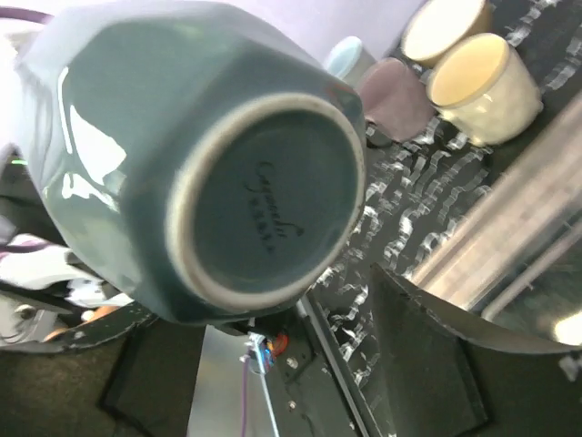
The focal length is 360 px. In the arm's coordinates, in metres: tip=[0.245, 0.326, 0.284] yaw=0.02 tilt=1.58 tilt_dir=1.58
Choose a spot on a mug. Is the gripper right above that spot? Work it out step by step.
Mug: pixel (183, 137)
Where the gripper would land: (546, 389)
Error right in the image ~ 0.051 m (measured parallel to the ground, though from here the point appears left of the landing spot)
Error up in the image ~ -0.028 m (measured parallel to the ground, though from here the point appears above the landing spot)
Image right, in the arm's axes = (cos(yaw), sin(yaw)) = (cos(0.02), sin(0.02)) = (1.000, 0.020)
Image up, in the arm's axes = (-sin(yaw), cos(yaw)) = (-0.020, 1.000)
Move = error right * image right + error up * image up = 0.051 * (1.000, 0.020) + (-0.028) * (-0.020, 1.000) = (0.052, -0.027) m
New position = tip + move = (0.245, 0.326) + (0.052, -0.027) = (0.297, 0.299) m
Length of the move = sqrt(0.052**2 + (-0.027)**2) = 0.059 m
Lined up (within 0.02 m)? 0.059 >= 0.02, so no
